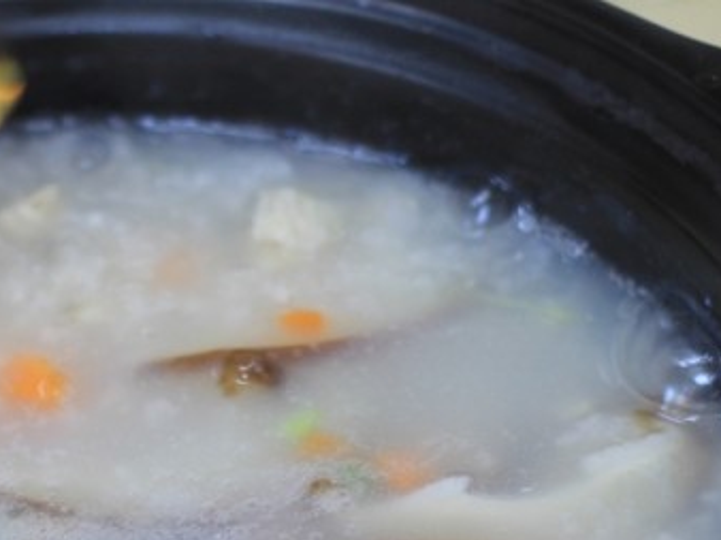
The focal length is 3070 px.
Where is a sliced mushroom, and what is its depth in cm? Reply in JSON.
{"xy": [549, 517], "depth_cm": 39.7}
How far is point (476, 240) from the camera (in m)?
0.446
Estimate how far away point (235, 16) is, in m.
0.455
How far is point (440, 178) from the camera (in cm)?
45.4
